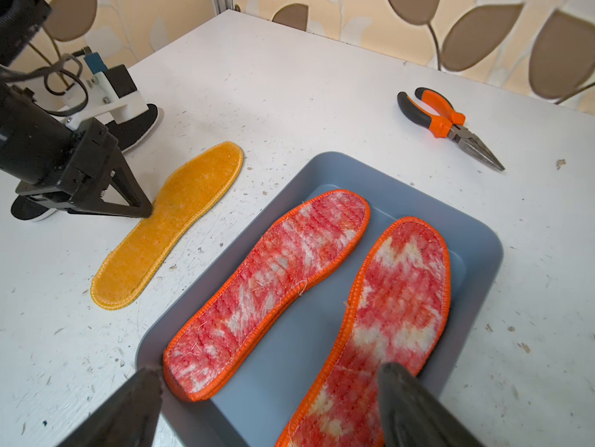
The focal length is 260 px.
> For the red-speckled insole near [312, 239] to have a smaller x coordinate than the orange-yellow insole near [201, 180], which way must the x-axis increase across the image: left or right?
left
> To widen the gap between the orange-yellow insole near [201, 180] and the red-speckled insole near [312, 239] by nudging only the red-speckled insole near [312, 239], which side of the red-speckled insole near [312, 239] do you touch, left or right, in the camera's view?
left
